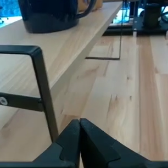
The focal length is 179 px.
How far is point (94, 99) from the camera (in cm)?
35.6
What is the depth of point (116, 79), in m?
0.408
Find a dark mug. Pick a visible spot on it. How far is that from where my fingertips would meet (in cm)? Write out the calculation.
Where the fingertips would meet: at (78, 127), depth ≈ 11.0 cm
Dark mug: at (49, 12), depth ≈ 23.8 cm
Forward = object depth - fingertip depth = 23.8 - 11.0 = 12.8 cm
Right of the fingertips ≈ -2.6 cm
Down from the fingertips ≈ -13.1 cm
Total distance = sqrt(forward^2 + right^2 + down^2) = sqrt(12.8^2 + (-2.6)^2 + (-13.1)^2) = 18.5 cm
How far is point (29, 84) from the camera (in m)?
0.135
